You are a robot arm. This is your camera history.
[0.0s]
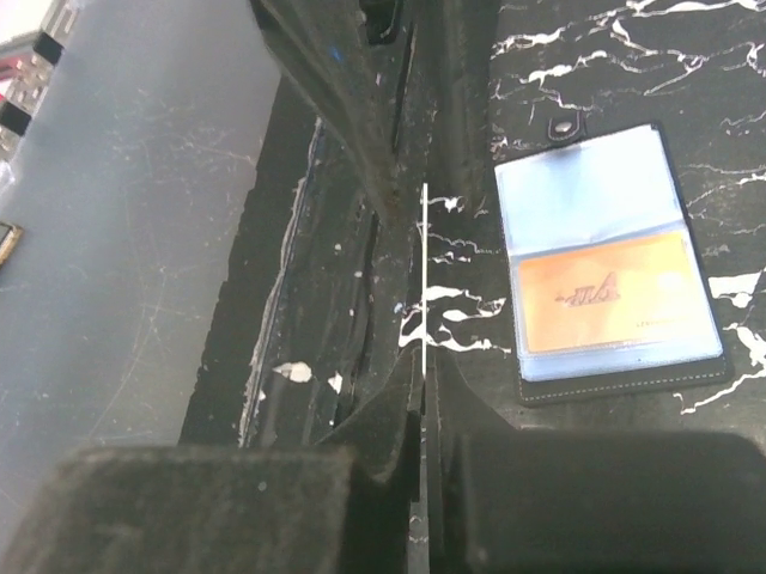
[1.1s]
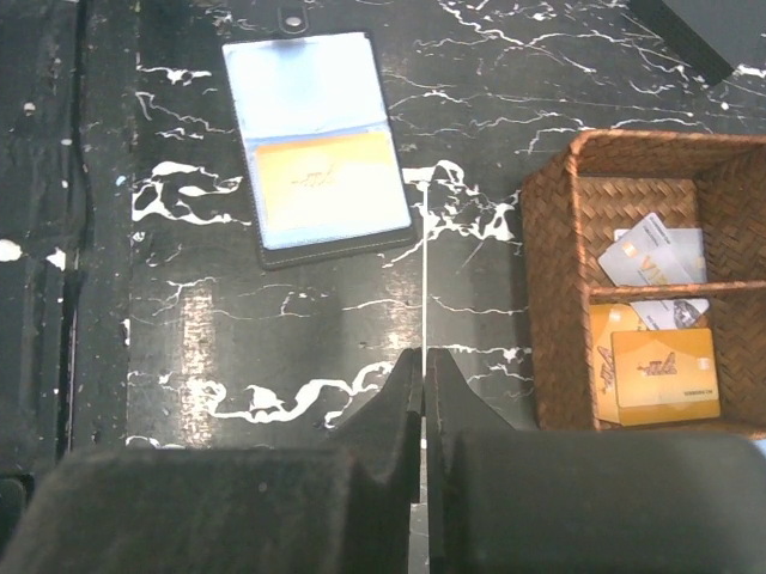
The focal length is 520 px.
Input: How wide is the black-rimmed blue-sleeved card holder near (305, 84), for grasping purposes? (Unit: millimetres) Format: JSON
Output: {"answer_mm": 96}
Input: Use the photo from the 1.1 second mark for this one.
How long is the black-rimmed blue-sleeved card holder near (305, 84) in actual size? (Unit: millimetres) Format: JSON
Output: {"answer_mm": 147}
